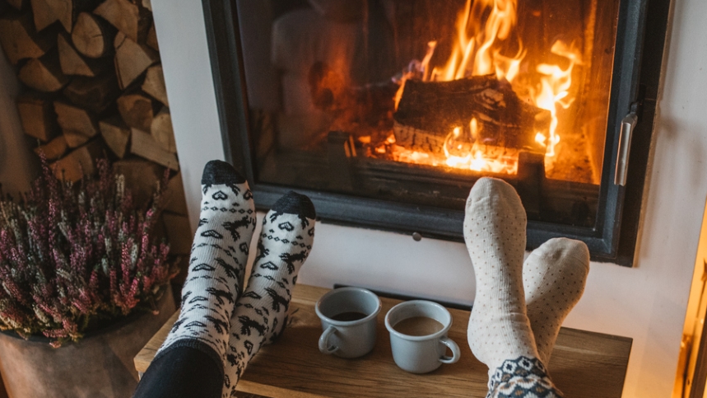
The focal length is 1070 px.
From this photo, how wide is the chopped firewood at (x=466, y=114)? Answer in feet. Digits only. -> 0.4
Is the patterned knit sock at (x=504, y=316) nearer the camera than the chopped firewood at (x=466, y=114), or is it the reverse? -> patterned knit sock
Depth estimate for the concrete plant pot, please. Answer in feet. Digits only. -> 6.2
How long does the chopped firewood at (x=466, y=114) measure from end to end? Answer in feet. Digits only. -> 0.9
